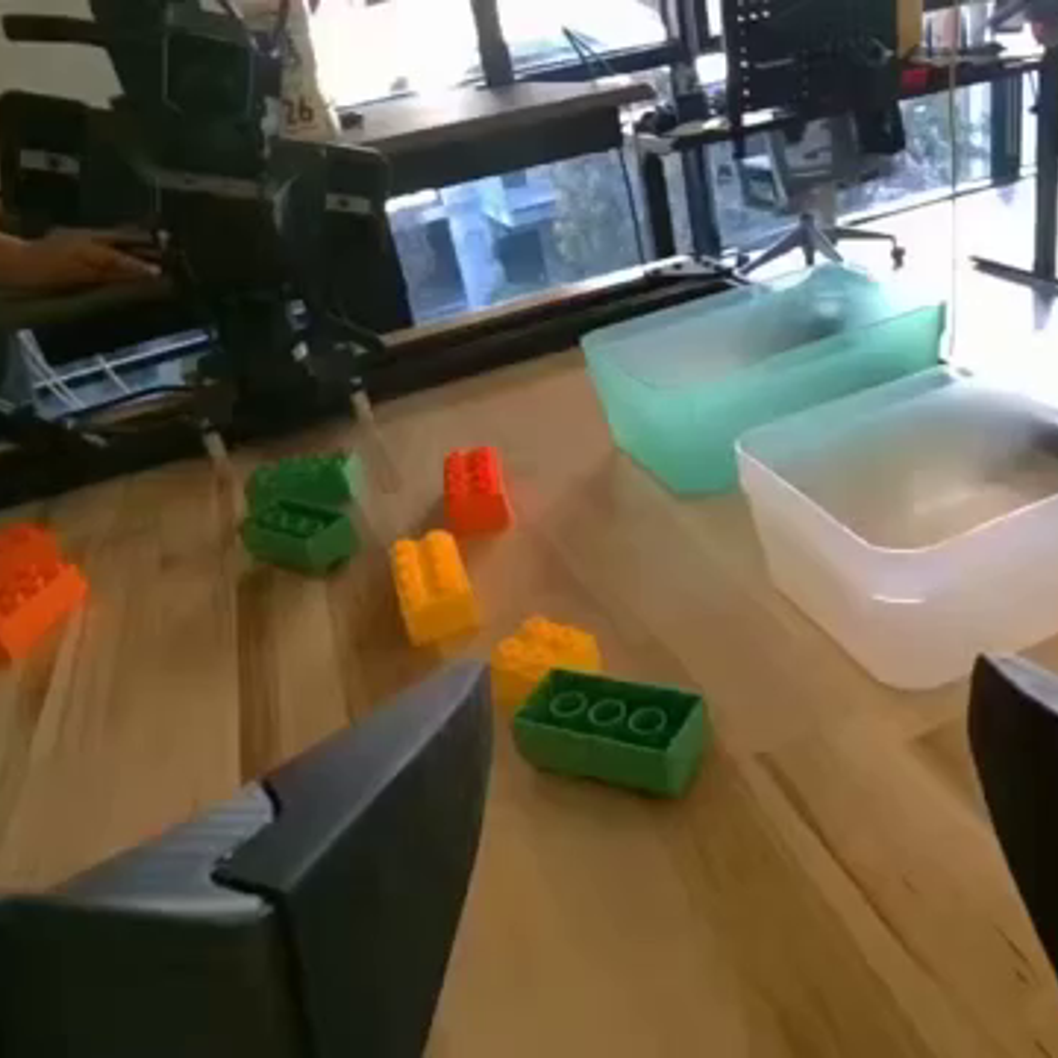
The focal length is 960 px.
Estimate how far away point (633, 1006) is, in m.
0.261
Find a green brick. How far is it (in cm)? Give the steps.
Location: (615, 733)
Opposite edges: (522, 711), (700, 749)
Apparent size = √((700 − 522)² + (749 − 711)²) = 182 px
Physical size ≈ 6.6 cm
Distance from the camera = focal length × physical size / apparent size = 960 × 6.6 / 182 = 34.8 cm
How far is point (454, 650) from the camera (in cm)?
42.6
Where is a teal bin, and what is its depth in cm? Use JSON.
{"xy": [686, 407], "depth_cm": 48.2}
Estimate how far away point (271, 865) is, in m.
0.062
